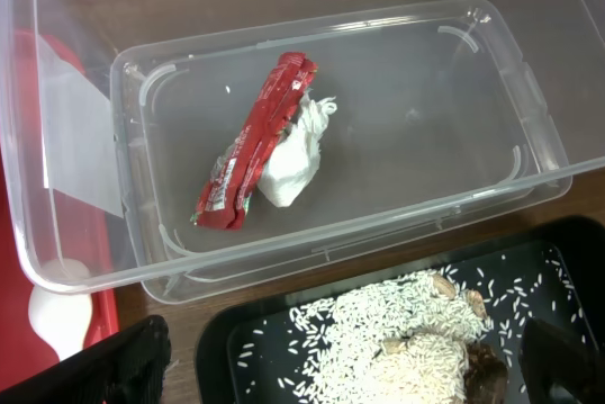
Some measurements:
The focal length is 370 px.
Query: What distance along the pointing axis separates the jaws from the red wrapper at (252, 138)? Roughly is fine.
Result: Approx. 6 in
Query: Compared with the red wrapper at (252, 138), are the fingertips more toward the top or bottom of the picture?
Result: Bottom
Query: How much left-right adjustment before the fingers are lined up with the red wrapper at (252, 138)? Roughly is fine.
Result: 2 in left
